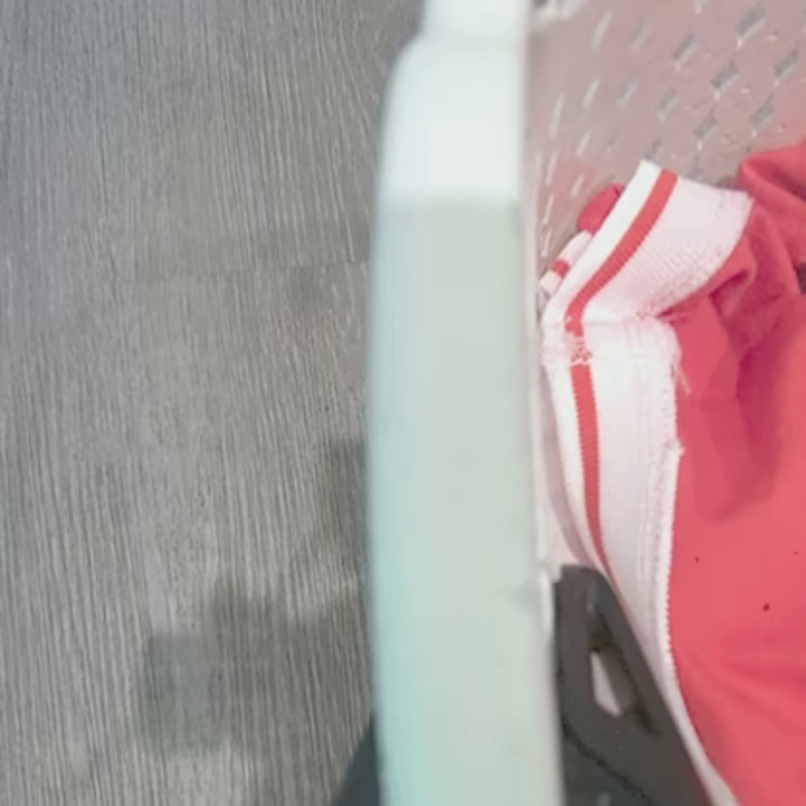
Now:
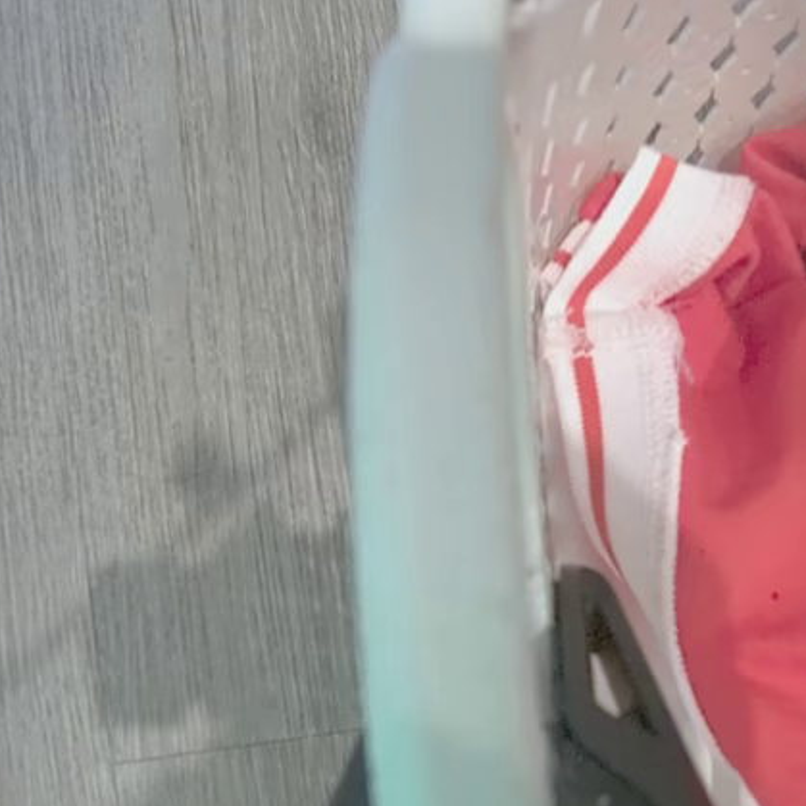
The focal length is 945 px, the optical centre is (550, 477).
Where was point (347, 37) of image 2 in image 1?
out of view
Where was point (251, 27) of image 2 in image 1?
out of view
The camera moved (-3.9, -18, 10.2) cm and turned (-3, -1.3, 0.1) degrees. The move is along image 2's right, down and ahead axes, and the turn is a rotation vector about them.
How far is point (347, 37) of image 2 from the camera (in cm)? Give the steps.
In image 1: out of view, so can't triangulate
Estimated depth ≈ 28.1 cm
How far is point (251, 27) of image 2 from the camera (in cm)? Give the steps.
In image 1: out of view, so can't triangulate
Estimated depth ≈ 27.8 cm
